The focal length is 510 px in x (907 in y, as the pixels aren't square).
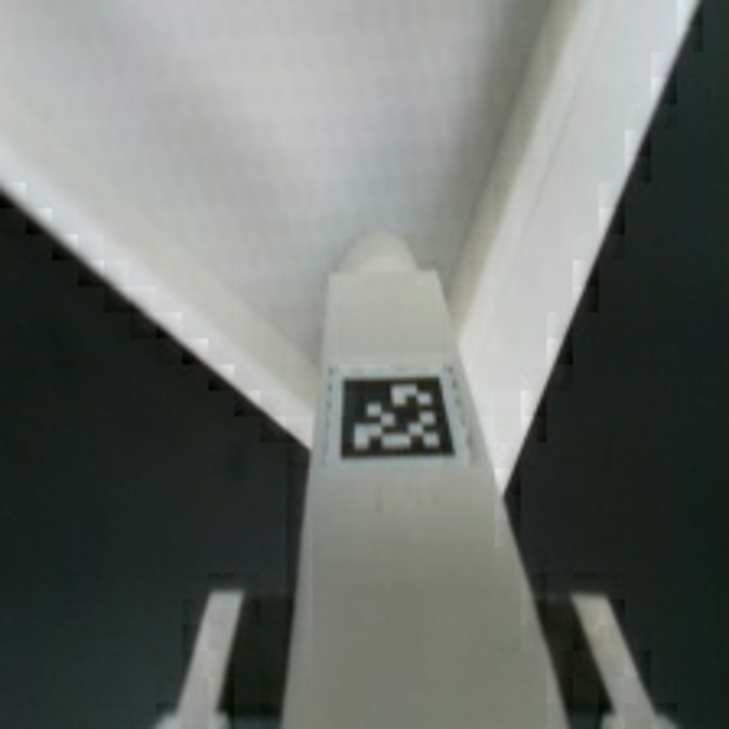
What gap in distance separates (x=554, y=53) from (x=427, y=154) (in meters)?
0.042

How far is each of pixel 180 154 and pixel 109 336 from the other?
45 mm

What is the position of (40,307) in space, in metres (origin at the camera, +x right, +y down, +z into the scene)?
(-0.112, -0.010, 0.176)

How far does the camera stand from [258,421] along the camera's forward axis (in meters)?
0.185

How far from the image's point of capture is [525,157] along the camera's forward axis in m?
0.146

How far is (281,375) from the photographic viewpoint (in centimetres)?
16.0

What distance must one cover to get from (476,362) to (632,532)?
8.9 cm

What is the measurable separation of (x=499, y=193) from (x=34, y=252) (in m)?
0.153

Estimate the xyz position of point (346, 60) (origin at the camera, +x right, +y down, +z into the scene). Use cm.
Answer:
(-0.7, -5.4, 16.5)

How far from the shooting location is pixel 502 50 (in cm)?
16.6

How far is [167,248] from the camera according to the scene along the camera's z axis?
0.550 ft

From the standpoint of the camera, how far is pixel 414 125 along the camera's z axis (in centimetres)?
16.9

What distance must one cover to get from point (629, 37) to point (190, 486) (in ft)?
0.534

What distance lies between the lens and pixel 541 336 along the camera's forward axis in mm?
153

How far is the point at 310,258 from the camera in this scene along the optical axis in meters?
0.175

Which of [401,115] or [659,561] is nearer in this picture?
[401,115]

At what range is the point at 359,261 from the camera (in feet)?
0.547

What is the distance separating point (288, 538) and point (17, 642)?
107 millimetres

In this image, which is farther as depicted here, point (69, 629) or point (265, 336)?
point (69, 629)

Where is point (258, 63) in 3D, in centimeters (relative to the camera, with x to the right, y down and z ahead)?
(-3.5, -5.3, 16.4)
